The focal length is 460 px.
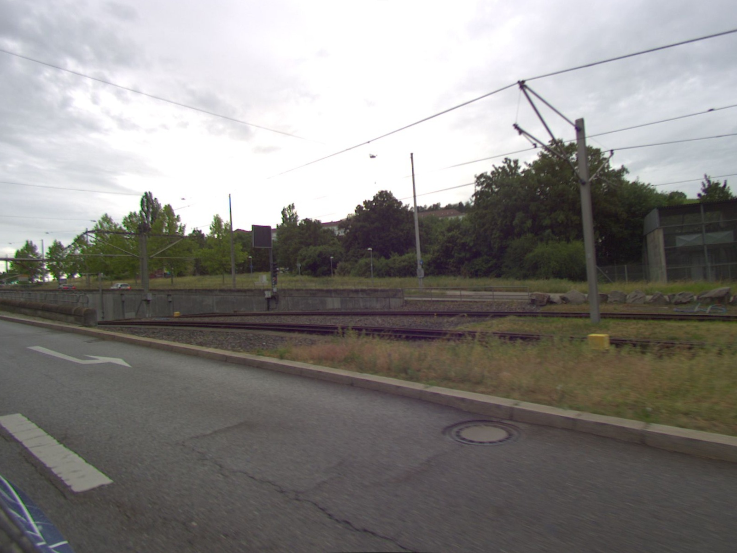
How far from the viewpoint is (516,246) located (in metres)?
44.2

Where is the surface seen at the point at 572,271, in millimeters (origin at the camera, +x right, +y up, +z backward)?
(18601, 477, -41085)

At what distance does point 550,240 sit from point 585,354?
123 feet

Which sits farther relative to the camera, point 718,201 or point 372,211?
point 372,211

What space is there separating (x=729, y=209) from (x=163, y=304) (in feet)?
177

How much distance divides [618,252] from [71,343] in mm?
53444

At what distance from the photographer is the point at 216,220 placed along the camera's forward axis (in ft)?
213

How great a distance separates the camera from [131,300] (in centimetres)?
5081

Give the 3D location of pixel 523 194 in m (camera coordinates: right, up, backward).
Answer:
(16.05, 8.25, -46.76)

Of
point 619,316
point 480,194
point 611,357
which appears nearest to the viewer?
point 611,357

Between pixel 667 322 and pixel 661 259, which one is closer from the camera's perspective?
pixel 667 322

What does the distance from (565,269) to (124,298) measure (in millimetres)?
46218

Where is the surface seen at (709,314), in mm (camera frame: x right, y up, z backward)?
(12102, -1311, -15840)

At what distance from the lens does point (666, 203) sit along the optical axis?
47.3m

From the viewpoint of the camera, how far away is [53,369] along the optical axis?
8.38m

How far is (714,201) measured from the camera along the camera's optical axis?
122ft

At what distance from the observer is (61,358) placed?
947 centimetres

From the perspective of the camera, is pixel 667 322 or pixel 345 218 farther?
pixel 345 218

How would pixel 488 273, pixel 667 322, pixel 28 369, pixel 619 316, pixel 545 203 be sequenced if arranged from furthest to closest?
pixel 488 273, pixel 545 203, pixel 619 316, pixel 667 322, pixel 28 369

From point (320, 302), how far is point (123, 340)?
2114 centimetres

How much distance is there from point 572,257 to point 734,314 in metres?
25.8

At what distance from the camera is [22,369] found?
8430 millimetres

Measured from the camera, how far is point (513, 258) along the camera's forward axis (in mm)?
44900
